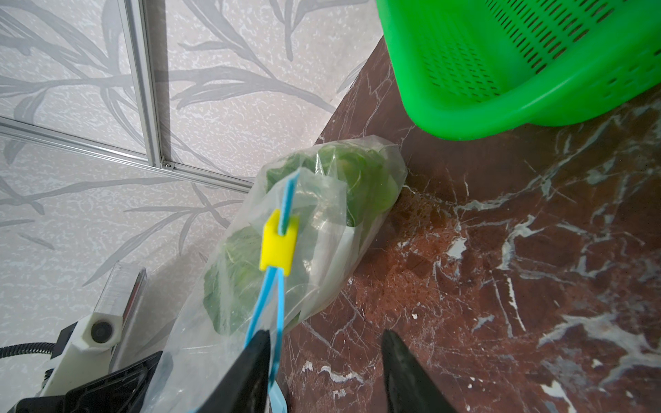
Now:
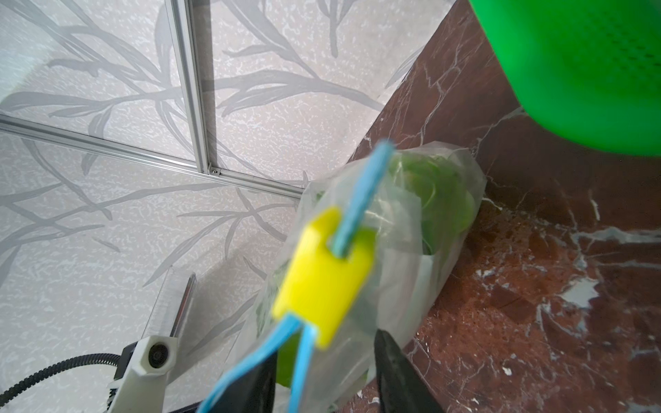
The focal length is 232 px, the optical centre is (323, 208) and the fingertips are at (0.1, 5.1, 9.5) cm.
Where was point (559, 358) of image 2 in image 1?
[444, 297]
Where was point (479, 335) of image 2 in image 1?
[398, 293]
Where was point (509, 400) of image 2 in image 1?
[415, 337]
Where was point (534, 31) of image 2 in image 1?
[414, 58]
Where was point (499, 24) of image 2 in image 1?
[396, 50]
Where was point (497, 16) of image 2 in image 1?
[396, 44]
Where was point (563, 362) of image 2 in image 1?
[446, 300]
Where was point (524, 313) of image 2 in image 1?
[426, 270]
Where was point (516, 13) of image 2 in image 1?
[406, 44]
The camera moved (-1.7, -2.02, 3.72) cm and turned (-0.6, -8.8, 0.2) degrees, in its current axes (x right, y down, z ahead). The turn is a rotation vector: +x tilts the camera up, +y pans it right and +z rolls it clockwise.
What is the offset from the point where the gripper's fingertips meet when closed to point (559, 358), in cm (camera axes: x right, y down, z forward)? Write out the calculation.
Same point in image 1: (444, 297)
Lens distortion: small
Corrected for the turn = (444, 297) rotated by (0.6, 8.8, -0.2) degrees = (493, 302)
Parallax in x = 493 - 559 = -66 px
Pixels from centre = 493 - 323 = 170 px
Depth = (focal length × move right - pixels from centre × move ahead) / parallax = (232 × (-1.7) - 170 × 3.72) / (-66) = (-394.4 - 632.4) / (-66) = -1026.8 / (-66) = 15.6 cm
Right of the camera ≈ 16.0 cm
Down from the camera ≈ 9.4 cm
From the fingertips = (right, down, depth) - fingertips = (16.0, 9.4, 15.6) - (0.1, 5.1, 9.5) = (15.9, 4.3, 6.1) cm
Between the fingers? no
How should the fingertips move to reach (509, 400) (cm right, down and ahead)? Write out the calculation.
Same point in image 1: (415, 337)
Lens distortion: small
Corrected for the turn = (415, 337) rotated by (0.6, 8.8, -0.2) degrees = (459, 343)
Parallax in y = 343 - 400 = -57 px
Pixels from centre = 343 - 208 = 135 px
Depth = (focal length × move down - pixels from centre × move ahead) / parallax = (232 × (-2.02) - 135 × 3.72) / (-57) = (-468.64 - 502.2) / (-57) = -970.84 / (-57) = 17.0 cm
Right of the camera ≈ 13.7 cm
Down from the camera ≈ 13.1 cm
From the fingertips = (right, down, depth) - fingertips = (13.7, 13.1, 17.0) - (0.1, 5.1, 9.5) = (13.6, 8.0, 7.5) cm
Between the fingers? no
